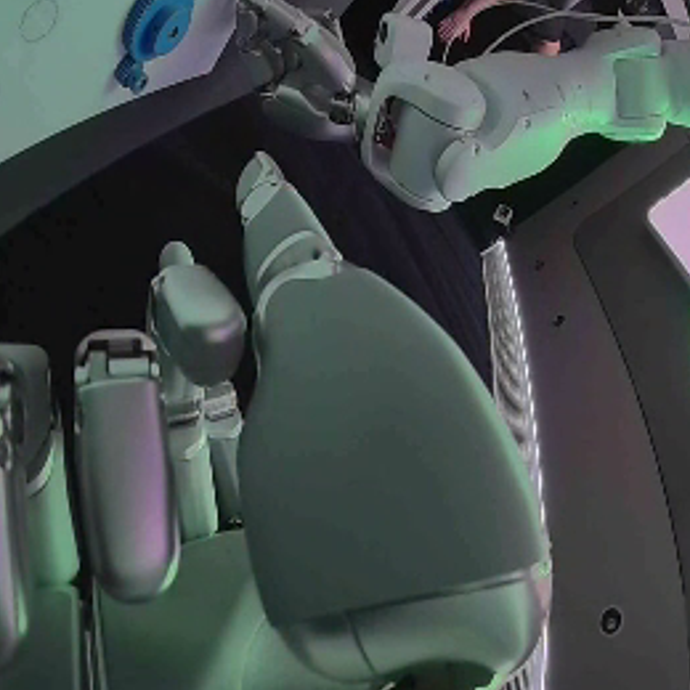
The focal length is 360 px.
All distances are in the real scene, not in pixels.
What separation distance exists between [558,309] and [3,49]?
233.1cm

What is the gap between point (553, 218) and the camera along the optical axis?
239.6cm

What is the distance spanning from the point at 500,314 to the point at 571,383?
70.9cm

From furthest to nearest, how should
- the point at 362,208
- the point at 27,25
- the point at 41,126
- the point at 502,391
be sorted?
the point at 502,391
the point at 362,208
the point at 41,126
the point at 27,25

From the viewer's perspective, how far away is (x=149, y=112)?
1.000 feet

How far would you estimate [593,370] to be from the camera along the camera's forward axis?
1.583 metres

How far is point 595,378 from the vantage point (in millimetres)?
1555

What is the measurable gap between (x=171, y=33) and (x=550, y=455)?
1789mm

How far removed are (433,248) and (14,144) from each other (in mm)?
2008

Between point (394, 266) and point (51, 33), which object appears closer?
point (51, 33)

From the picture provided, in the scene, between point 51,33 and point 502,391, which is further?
point 502,391

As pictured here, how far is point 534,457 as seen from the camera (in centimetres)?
154.8

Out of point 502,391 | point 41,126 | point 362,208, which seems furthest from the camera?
point 502,391

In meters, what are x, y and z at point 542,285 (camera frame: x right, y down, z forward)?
(1.275, -0.284, 2.132)

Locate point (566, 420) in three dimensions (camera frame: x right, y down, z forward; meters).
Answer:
(1.055, 0.290, 1.543)

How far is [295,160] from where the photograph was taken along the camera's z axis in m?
1.136

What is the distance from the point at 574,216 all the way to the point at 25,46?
2879mm

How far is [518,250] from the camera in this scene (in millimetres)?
2468

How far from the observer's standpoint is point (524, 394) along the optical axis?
179.4 centimetres

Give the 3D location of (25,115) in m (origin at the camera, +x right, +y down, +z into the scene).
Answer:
(-0.188, -0.112, 0.139)

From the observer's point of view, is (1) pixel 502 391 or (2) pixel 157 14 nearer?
(2) pixel 157 14

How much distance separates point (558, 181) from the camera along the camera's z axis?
96.26 inches

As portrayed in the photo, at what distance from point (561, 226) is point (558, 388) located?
45.23 inches
